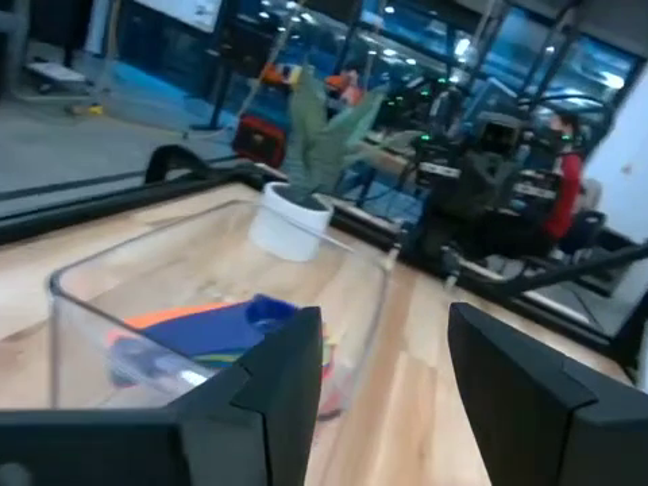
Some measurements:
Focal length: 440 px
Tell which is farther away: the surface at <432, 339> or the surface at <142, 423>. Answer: the surface at <432, 339>
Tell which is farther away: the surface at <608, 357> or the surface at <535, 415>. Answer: the surface at <608, 357>
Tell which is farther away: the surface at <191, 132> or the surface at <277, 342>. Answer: the surface at <191, 132>
